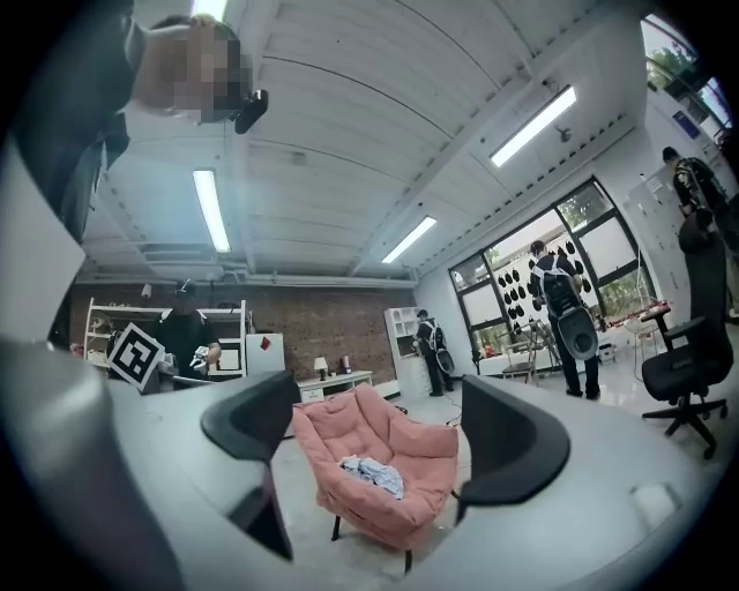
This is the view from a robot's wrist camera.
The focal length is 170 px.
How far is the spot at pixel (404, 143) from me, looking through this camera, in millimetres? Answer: roughly 1511 mm
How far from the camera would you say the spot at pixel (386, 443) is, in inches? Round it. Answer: roughly 34 in
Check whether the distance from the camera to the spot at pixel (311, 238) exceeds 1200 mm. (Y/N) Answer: Y
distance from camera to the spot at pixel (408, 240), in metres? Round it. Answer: roughly 2.62 m
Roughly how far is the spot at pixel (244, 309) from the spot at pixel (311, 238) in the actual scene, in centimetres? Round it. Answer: roughly 153 cm
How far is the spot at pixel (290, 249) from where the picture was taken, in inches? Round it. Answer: roughly 113 in
